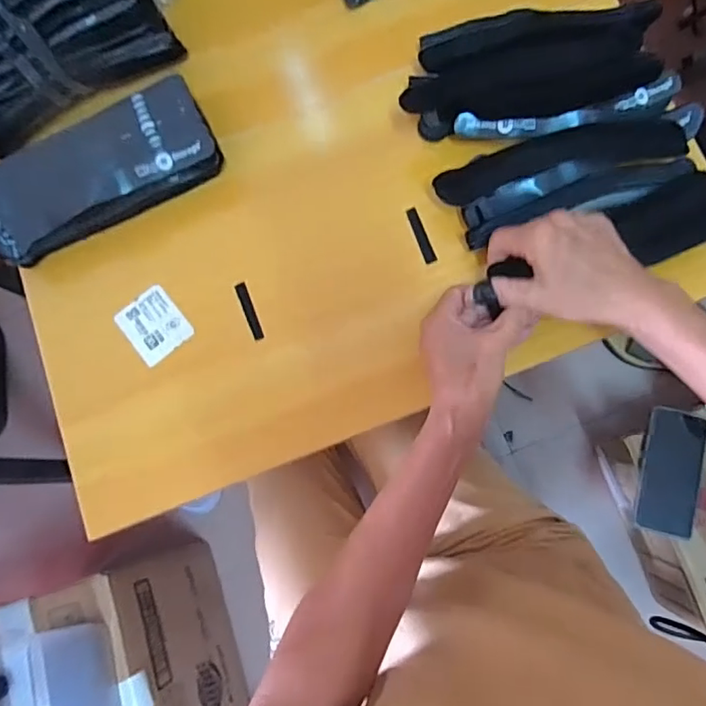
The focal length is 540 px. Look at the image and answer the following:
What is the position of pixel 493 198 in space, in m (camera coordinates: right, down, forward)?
(0.120, -0.127, 0.441)

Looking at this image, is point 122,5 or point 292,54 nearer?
point 122,5

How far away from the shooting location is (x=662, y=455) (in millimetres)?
684

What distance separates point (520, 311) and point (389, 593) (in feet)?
0.710

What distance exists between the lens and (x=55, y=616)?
2.177 ft

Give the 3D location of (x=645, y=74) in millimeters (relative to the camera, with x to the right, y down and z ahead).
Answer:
(245, -230, 430)

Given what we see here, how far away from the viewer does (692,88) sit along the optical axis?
1075 millimetres

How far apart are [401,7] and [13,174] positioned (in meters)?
0.443

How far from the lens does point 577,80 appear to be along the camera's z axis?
0.420 m

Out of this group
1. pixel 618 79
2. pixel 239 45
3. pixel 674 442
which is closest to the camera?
pixel 618 79

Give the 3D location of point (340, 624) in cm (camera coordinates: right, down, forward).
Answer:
(-0.5, 15.9, 31.1)

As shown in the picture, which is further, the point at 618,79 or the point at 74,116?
the point at 74,116

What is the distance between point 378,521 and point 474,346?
0.445ft

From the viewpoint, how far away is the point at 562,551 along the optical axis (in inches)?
17.75

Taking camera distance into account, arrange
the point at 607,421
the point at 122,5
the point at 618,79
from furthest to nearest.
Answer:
the point at 607,421, the point at 122,5, the point at 618,79

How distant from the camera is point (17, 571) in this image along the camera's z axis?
1166mm

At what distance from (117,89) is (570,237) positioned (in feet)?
1.445

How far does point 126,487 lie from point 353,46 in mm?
529

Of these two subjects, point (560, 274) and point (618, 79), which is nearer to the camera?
point (560, 274)

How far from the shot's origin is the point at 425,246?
1.529 feet

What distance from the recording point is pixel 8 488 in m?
1.207

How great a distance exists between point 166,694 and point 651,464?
70.0cm

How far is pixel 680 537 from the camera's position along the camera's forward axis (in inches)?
26.36
